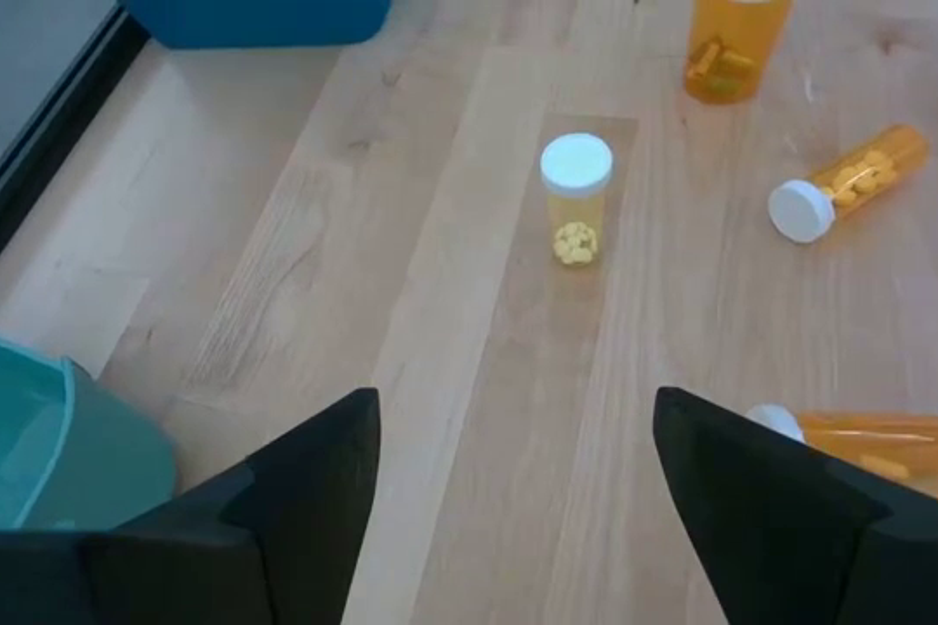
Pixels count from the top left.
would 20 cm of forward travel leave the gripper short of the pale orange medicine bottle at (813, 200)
no
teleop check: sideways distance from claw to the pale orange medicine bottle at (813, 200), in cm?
12.8 cm right
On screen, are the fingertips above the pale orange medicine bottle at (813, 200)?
no
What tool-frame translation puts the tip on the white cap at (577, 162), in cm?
3.0 cm right; 3.8 cm up; 11.8 cm forward
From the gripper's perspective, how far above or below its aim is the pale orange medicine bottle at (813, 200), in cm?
2.3 cm up
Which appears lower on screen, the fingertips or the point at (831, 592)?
the point at (831, 592)
